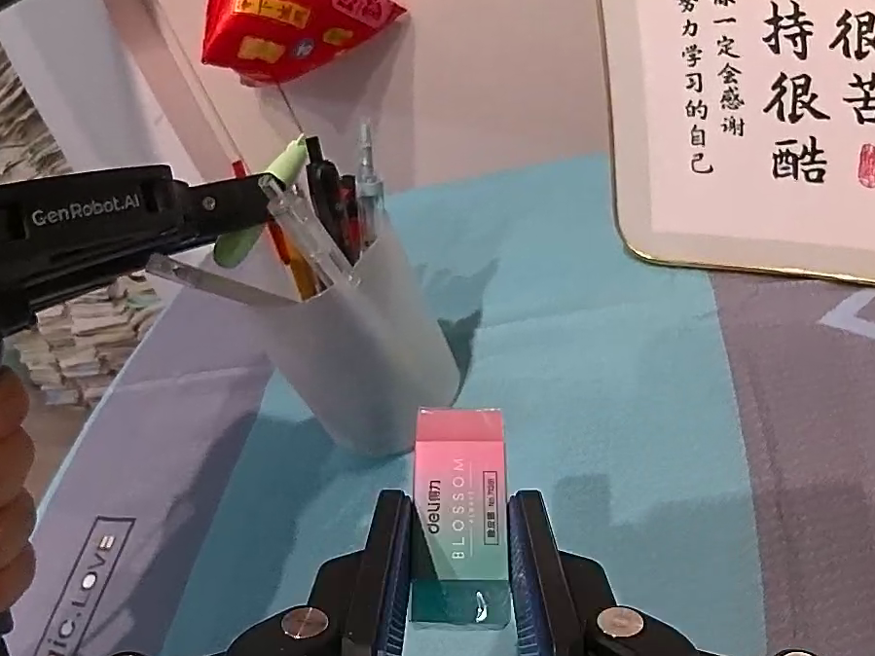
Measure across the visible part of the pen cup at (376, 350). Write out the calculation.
True size ≈ 6.8 cm
Opposite edges: (300, 397), (433, 317)
Size in the image = sqrt((433 - 300)^2 + (397 - 317)^2) = 155 px
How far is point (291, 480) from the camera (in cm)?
28.5
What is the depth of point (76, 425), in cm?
141.6
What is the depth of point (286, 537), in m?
0.259
